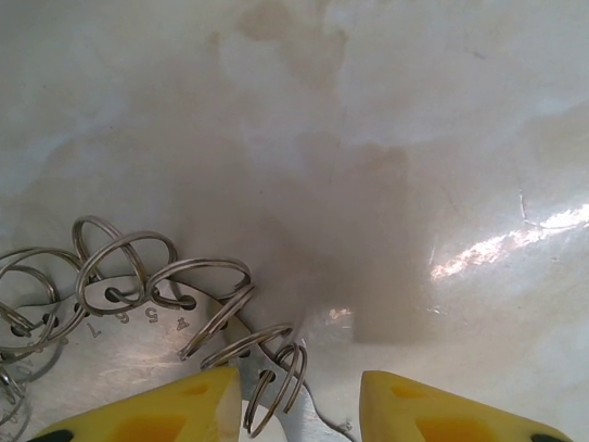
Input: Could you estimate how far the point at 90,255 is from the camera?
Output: 0.103 m
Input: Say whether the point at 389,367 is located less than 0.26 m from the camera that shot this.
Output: Yes
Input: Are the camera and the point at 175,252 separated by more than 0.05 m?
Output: Yes
